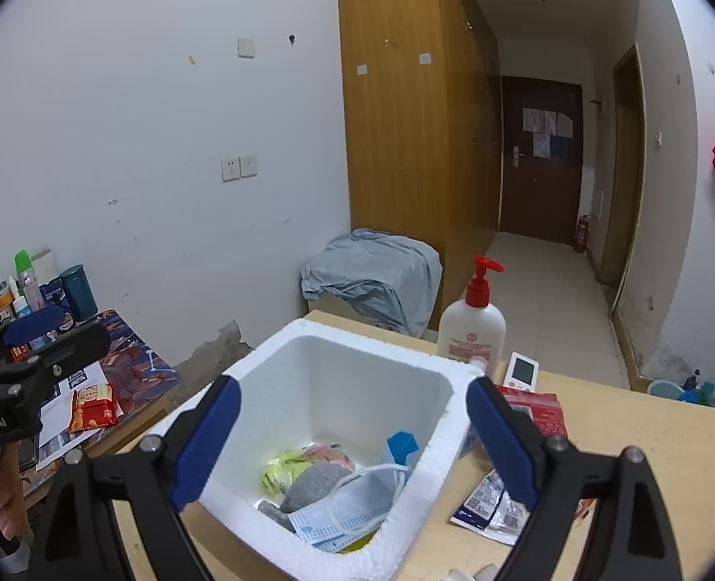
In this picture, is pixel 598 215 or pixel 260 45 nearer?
pixel 260 45

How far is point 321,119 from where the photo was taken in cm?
141.0

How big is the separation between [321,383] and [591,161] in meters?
4.03

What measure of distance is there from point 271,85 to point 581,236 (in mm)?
3550

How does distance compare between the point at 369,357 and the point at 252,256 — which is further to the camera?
the point at 252,256

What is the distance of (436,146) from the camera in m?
1.38

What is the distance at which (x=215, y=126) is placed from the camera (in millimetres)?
941

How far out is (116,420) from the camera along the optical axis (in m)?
0.33

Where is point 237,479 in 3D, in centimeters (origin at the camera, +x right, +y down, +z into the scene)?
(-10.2, 16.1, 21.4)

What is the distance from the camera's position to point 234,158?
1054 millimetres

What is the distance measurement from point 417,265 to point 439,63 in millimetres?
1037

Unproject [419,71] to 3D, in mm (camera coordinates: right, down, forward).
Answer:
(312, -1089, 1239)

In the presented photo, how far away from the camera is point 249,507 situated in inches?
4.76

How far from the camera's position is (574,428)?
0.994ft

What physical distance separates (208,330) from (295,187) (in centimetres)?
76.0

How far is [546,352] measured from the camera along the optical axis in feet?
5.08

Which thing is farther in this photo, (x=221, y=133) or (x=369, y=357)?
(x=221, y=133)

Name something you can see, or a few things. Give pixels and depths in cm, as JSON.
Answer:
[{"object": "foam box", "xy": [367, 349], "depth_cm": 24.1}, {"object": "face mask", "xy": [347, 511], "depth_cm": 18.7}]
